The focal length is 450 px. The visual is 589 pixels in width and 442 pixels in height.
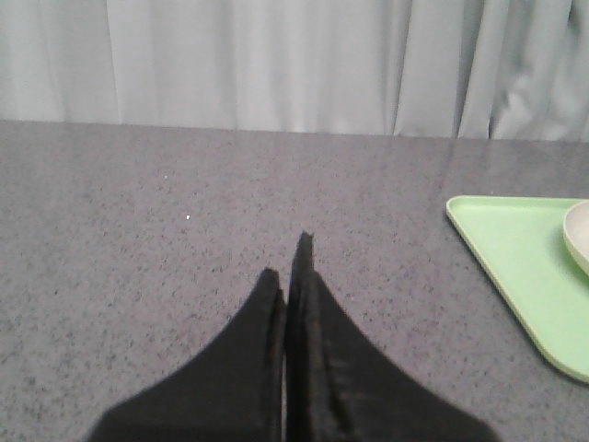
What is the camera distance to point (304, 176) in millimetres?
599

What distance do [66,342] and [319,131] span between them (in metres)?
0.518

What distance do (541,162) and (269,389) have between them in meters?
0.741

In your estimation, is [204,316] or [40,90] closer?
[204,316]

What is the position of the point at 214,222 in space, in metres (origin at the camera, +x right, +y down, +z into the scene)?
(-0.086, 0.023, 0.484)

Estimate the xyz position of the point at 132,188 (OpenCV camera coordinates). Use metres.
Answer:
(-0.193, -0.015, 0.538)

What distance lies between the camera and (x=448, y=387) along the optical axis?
1.035 ft

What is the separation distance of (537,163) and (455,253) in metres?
0.330

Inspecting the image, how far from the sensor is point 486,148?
735 mm

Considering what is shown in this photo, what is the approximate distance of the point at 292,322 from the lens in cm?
10.9

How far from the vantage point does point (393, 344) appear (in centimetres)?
34.6

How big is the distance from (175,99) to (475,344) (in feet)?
1.817

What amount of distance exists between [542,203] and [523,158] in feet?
0.578

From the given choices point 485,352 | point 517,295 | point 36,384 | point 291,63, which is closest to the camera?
point 36,384

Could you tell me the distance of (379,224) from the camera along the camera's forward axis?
501mm

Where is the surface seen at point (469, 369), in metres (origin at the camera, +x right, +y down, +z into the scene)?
(0.127, 0.123, 0.331)

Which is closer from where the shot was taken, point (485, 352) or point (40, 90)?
point (485, 352)

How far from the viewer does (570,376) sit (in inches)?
12.94

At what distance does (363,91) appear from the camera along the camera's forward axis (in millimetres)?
722

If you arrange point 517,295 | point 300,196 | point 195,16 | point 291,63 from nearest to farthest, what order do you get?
point 517,295, point 300,196, point 195,16, point 291,63

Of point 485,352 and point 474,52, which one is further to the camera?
point 474,52

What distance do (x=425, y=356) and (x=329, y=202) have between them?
238mm

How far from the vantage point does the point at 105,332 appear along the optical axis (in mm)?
340
